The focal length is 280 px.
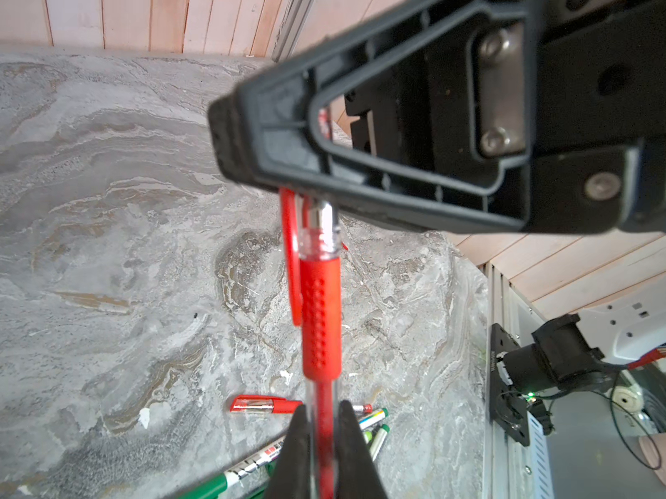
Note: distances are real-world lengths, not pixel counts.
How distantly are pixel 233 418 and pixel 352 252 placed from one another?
0.852ft

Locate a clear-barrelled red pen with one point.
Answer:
(320, 328)

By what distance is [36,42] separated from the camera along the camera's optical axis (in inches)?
13.11

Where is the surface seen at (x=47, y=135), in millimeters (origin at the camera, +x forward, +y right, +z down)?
(262, -275, -103)

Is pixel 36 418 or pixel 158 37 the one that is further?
pixel 158 37

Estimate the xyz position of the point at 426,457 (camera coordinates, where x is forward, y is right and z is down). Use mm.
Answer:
(307, 102, 214)

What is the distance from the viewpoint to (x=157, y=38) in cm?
44.3

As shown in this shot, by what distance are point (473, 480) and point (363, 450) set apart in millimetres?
360

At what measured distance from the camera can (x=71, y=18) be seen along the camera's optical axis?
344 mm

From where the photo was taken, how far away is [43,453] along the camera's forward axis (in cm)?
15.9

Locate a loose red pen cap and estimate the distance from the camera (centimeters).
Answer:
(264, 405), 23.8 centimeters

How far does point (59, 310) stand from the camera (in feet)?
0.65

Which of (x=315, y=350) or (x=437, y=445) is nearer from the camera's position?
(x=315, y=350)

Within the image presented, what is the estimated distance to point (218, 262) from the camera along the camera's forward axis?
291 millimetres

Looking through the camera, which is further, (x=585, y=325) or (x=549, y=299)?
(x=549, y=299)

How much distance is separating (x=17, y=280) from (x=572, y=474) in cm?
70.9

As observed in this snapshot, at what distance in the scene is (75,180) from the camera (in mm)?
254

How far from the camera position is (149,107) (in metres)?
0.35

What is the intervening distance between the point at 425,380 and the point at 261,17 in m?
0.69
